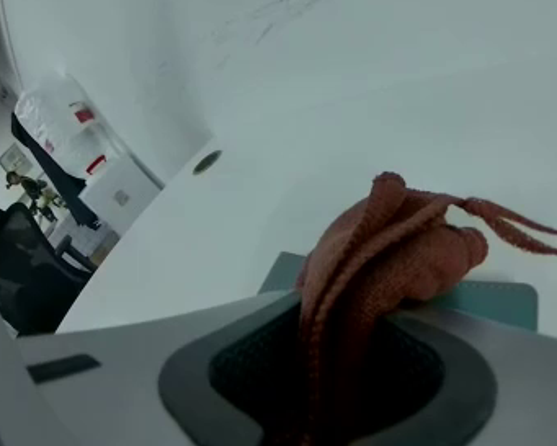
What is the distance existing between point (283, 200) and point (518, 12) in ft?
1.017

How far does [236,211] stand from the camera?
28.5 cm

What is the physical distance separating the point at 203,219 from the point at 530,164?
0.335 metres

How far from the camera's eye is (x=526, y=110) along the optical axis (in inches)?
4.66

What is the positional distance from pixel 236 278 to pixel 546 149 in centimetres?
25.6

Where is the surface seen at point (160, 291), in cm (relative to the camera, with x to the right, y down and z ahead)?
(-13.0, 7.7, 27.6)

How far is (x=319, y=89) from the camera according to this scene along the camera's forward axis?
0.324 m

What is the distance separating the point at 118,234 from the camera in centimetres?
111.1

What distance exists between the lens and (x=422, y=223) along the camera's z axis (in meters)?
0.082

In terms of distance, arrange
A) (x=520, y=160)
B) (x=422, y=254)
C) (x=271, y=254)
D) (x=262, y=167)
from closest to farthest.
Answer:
(x=422, y=254) < (x=520, y=160) < (x=271, y=254) < (x=262, y=167)

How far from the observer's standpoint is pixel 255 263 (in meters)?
0.213

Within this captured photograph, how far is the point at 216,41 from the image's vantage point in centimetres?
35.1

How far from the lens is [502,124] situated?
12.9cm

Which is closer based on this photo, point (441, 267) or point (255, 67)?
point (441, 267)

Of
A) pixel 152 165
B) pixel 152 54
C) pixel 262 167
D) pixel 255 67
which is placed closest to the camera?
pixel 262 167

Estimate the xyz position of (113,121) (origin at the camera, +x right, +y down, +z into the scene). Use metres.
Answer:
(-0.721, -0.389, 0.947)

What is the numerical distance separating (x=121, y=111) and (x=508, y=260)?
3.555 ft

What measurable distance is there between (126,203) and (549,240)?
1329 millimetres

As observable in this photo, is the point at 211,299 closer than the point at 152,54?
Yes

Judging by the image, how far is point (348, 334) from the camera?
85mm

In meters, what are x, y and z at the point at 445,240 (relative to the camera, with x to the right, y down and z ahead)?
(0.062, 0.009, 0.080)

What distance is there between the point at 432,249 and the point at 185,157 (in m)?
0.812

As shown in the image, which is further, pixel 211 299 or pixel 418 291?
pixel 211 299
